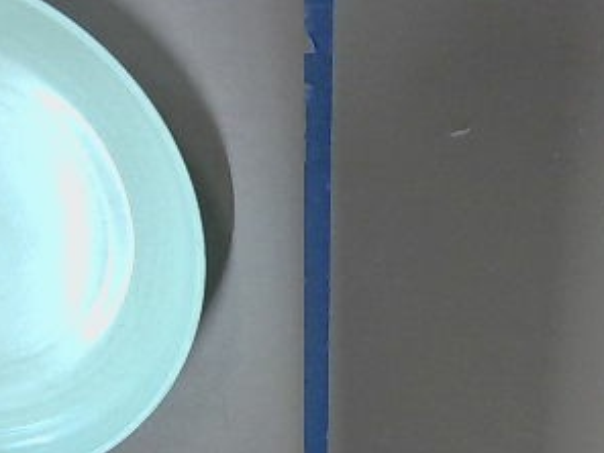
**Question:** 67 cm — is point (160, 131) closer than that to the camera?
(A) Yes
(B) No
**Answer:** (A) Yes

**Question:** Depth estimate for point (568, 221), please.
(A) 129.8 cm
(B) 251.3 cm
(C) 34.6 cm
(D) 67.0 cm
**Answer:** (C) 34.6 cm

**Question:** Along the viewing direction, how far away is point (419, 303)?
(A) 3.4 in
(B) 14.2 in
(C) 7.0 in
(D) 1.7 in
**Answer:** (B) 14.2 in

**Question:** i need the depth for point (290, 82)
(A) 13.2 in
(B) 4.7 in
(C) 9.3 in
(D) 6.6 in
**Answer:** (A) 13.2 in

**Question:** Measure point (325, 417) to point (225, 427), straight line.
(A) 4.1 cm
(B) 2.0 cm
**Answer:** (A) 4.1 cm

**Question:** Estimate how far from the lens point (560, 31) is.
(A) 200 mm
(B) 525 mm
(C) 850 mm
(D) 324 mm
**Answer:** (D) 324 mm

